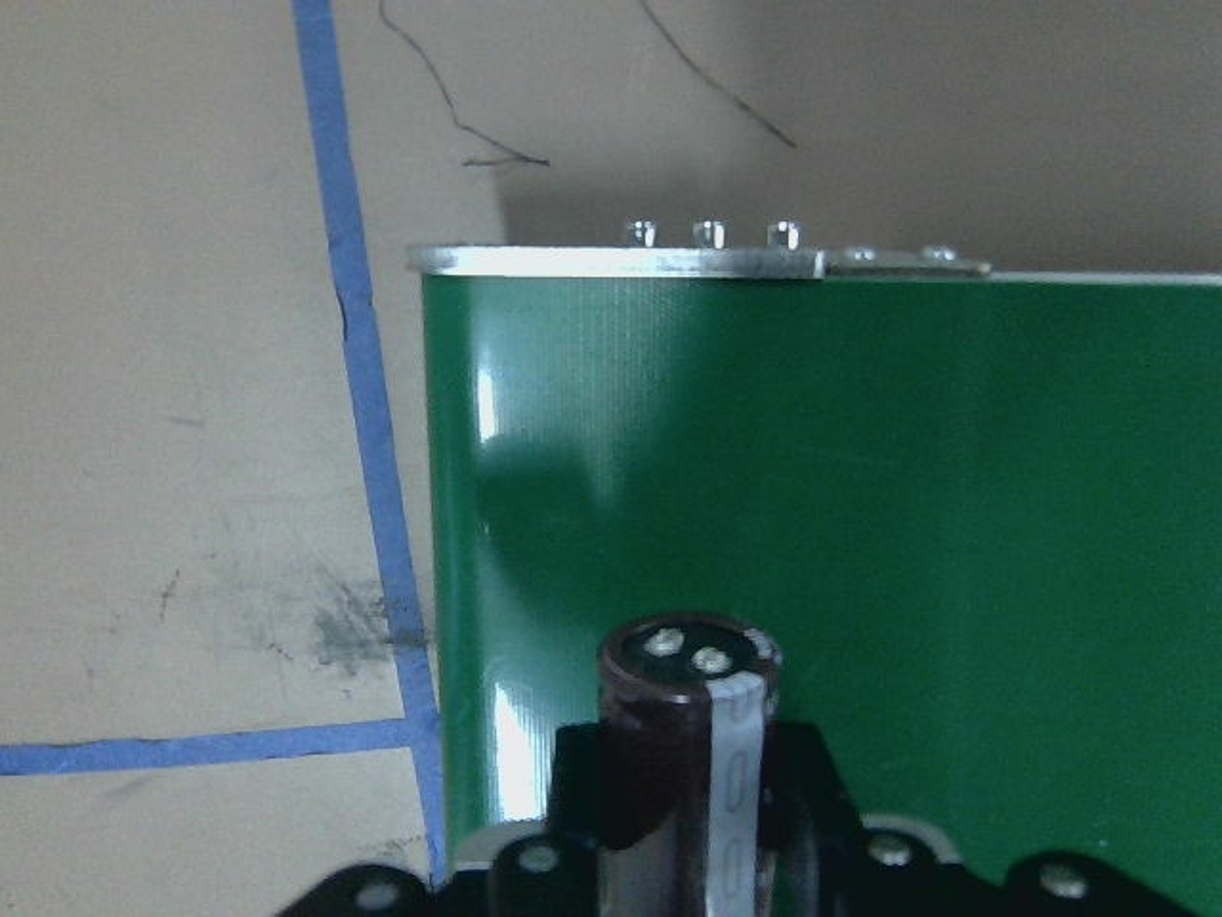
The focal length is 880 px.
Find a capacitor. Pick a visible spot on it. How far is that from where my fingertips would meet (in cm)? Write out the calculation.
Where the fingertips would meet: pixel (684, 778), depth ≈ 16.0 cm
Capacitor: pixel (684, 679), depth ≈ 14.1 cm
Ahead = object depth - fingertip depth = 14.1 - 16.0 = -1.9 cm
Right of the fingertips ≈ -0.1 cm
Down from the fingertips ≈ -2.3 cm
Distance = √(ahead² + right² + down²) = √((-1.9)² + (-0.1)² + (-2.3)²) = 3.0 cm
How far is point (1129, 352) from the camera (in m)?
0.18
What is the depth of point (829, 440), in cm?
18.1
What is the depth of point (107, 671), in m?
0.27
